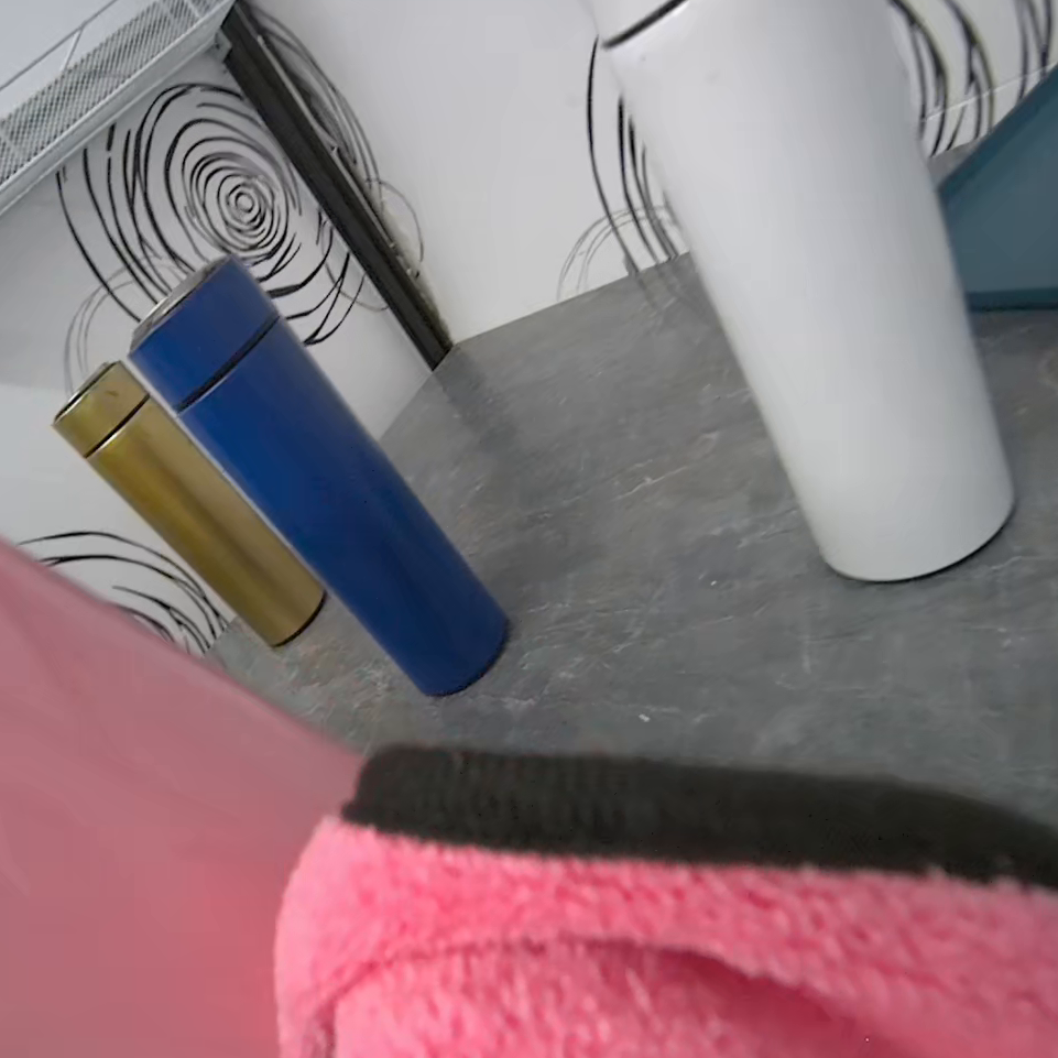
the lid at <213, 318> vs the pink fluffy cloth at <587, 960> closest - the pink fluffy cloth
